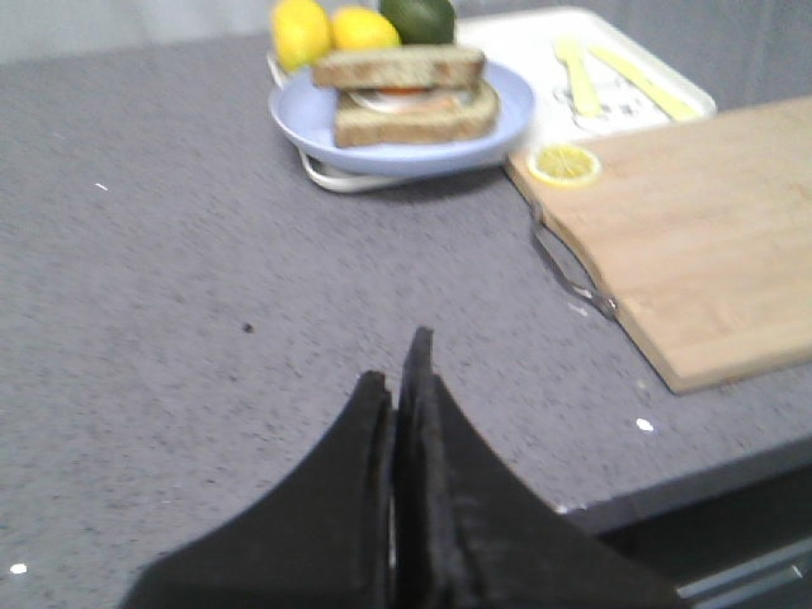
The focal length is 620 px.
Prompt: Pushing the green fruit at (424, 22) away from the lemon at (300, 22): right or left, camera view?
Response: right

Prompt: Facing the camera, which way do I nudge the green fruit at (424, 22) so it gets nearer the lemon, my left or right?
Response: right

